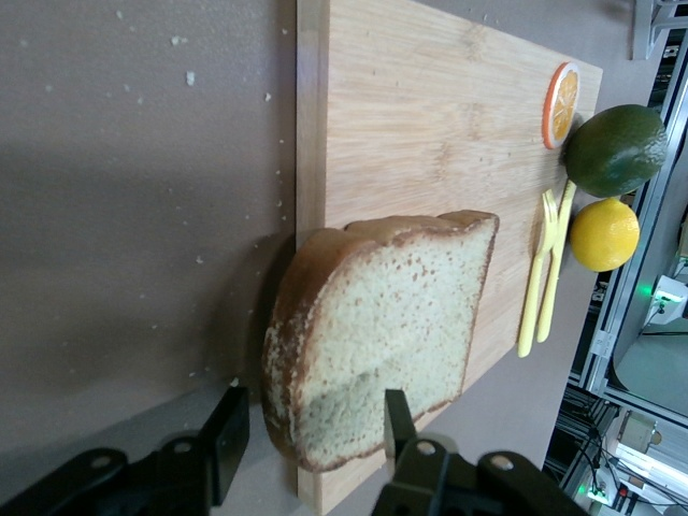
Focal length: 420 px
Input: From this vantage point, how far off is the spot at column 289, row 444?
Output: Around 15.0 centimetres.
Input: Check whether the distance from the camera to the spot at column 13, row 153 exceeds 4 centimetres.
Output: Yes.
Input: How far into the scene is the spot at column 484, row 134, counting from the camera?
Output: Around 22.8 centimetres.
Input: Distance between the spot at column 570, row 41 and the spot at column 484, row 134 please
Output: Around 17.2 centimetres.
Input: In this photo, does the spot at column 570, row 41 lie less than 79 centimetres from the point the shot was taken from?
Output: Yes.
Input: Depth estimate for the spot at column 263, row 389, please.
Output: Around 15.3 centimetres.
